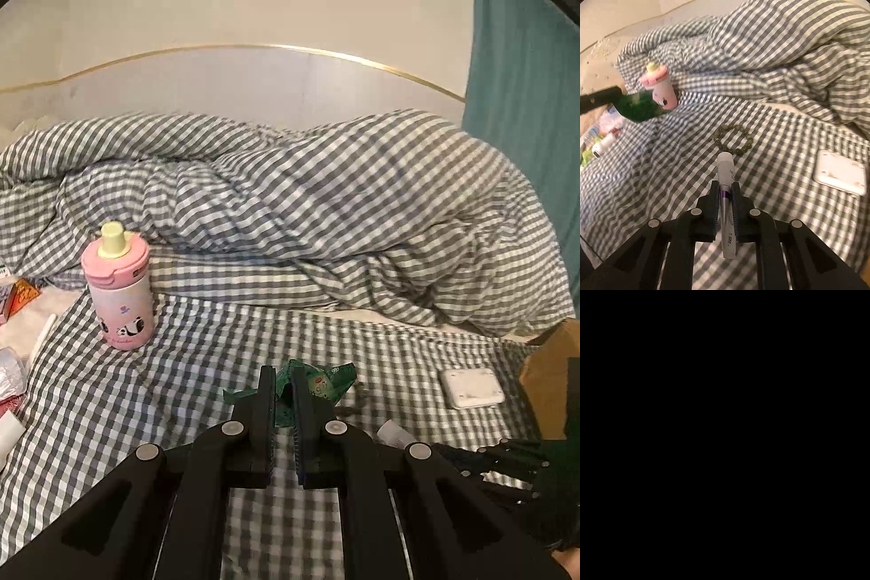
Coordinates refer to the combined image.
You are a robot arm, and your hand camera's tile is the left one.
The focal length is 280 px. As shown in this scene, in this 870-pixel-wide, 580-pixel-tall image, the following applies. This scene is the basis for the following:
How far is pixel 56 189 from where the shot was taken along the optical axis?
1.045 ft

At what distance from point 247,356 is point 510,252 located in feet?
1.453

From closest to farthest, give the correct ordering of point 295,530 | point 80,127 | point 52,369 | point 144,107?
point 295,530
point 52,369
point 80,127
point 144,107

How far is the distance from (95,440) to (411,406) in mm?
366

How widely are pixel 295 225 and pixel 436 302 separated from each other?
26.3 cm

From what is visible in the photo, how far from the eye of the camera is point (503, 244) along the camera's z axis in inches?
13.81

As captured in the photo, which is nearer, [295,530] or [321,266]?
[295,530]

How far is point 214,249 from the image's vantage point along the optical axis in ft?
1.195

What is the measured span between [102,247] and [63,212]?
197mm

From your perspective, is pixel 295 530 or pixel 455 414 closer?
pixel 295 530

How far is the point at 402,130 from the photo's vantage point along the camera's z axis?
11.73 inches

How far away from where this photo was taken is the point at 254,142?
0.475 meters

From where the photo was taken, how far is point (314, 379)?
14.0cm

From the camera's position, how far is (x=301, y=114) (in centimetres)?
98.2

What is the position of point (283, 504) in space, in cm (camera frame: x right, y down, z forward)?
(-0.4, 19.0, 19.1)

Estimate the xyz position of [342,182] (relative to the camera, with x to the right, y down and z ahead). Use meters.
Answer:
(0.066, -0.134, 0.322)

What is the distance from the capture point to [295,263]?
0.401 m
